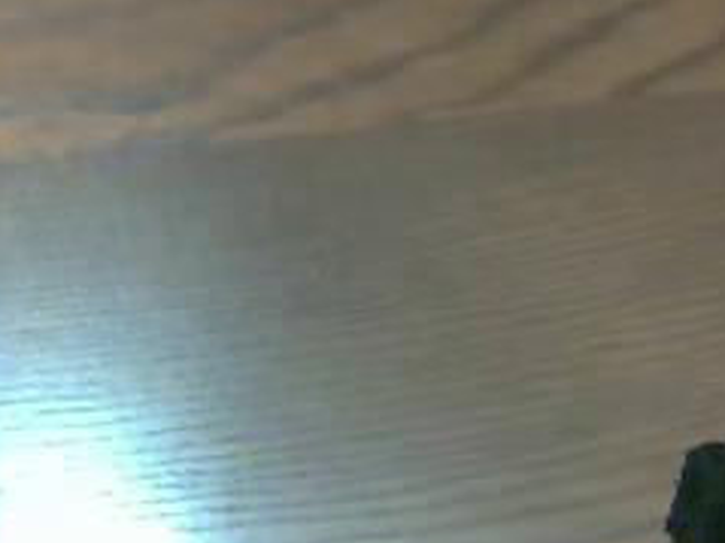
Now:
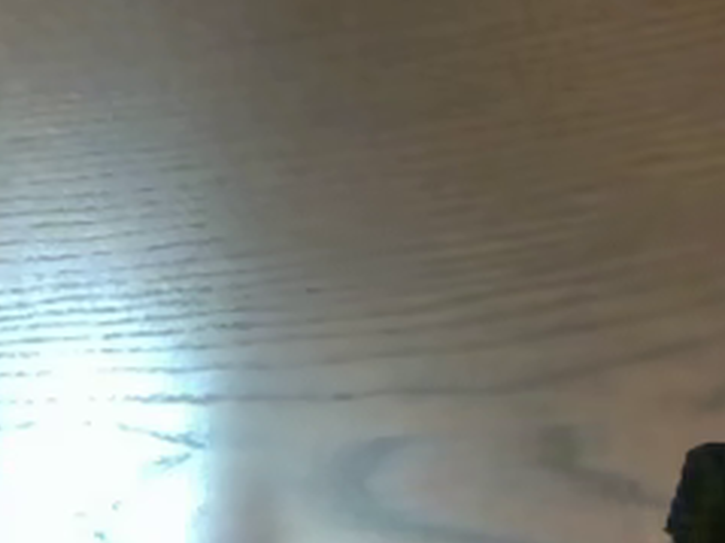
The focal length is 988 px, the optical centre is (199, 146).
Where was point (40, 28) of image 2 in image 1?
[49, 229]
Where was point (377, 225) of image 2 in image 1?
[358, 410]
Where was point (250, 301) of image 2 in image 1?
[241, 484]
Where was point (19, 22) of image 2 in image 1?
[30, 223]
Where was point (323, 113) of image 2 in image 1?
[305, 306]
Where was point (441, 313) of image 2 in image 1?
[421, 495]
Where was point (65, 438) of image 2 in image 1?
out of view
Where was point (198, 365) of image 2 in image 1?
out of view
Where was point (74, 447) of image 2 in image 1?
out of view
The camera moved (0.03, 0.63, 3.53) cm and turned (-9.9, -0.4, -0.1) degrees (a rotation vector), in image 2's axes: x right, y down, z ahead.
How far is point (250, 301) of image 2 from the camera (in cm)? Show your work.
Match in image 1: (241, 484)
Lens distortion: small
Corrected for the turn = (241, 484) rotated by (9.9, 0.4, 0.1) degrees = (246, 302)
Shift in x = 246 - 250 = -4 px, too small to triangulate
Depth ≈ 34.0 cm
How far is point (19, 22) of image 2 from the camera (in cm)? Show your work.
Match in image 1: (30, 223)
Lens distortion: small
Corrected for the turn = (30, 223) rotated by (9.9, 0.4, 0.1) degrees = (37, 52)
Shift in y = 52 - 22 = 30 px
Pixels from centre = 52 - 146 = -94 px
Depth = (focal length × move down - pixels from centre × move ahead) / shift = (988 × 0.63 - (-94) × 3.53) / 30 = (622.44 - (-331.82)) / 30 = 954.26 / 30 = 31.8 cm
